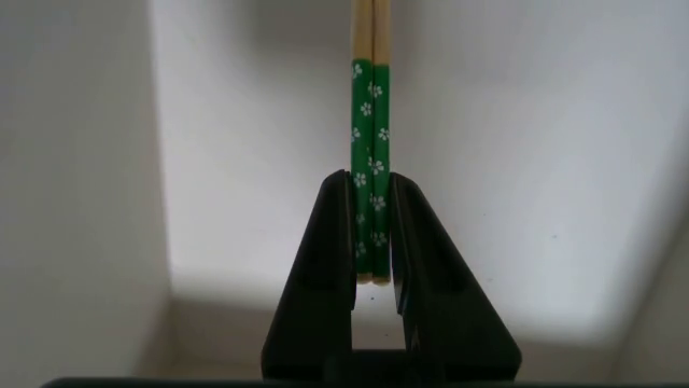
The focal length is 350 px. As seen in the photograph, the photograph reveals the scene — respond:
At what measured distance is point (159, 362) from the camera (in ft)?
0.820

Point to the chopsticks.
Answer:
(371, 129)

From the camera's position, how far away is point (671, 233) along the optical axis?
0.689ft

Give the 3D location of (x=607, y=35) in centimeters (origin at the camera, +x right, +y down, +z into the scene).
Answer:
(12.6, -7.5, 16.6)

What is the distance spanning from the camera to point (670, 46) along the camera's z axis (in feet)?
0.541

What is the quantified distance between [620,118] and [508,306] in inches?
5.40

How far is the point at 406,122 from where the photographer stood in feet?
0.637

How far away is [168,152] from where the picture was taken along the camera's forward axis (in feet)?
0.703

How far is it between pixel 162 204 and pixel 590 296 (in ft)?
0.947

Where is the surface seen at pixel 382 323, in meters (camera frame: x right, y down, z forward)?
(0.027, 0.088, 0.237)

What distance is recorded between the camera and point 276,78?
0.191 m

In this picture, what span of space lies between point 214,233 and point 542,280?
222 mm

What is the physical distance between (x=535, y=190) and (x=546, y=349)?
0.444 ft

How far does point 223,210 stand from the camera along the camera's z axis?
0.230 m

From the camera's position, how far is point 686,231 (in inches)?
8.18
